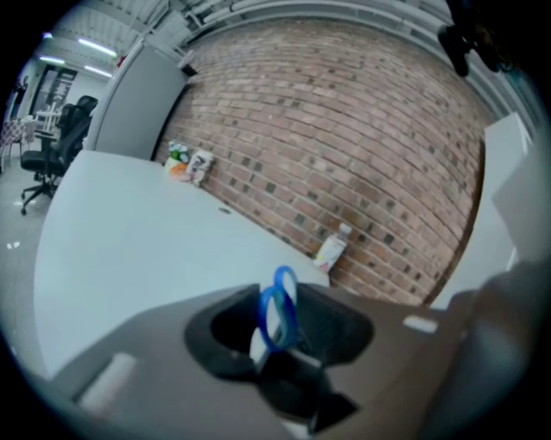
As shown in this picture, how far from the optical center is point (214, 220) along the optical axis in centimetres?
39.8

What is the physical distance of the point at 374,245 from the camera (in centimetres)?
43.8

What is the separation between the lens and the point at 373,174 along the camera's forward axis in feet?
1.371

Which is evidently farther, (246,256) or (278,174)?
(278,174)

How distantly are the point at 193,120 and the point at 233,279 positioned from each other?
1.039 meters

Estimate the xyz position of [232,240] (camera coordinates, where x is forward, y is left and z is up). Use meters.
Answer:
(0.346, 0.121, -0.055)

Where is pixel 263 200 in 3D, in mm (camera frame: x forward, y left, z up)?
(560, 56, 87)

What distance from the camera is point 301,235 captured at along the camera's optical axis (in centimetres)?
52.4

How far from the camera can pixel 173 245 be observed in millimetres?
213

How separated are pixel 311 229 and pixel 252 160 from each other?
0.403 meters

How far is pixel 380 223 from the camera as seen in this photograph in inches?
16.73

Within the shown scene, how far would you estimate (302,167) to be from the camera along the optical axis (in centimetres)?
49.9

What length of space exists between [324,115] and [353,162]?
245 millimetres

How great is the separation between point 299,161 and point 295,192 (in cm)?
12.7

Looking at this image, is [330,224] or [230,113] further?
[230,113]

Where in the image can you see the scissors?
(279, 311)

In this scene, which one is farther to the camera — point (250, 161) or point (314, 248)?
point (250, 161)

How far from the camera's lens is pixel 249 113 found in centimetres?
54.6
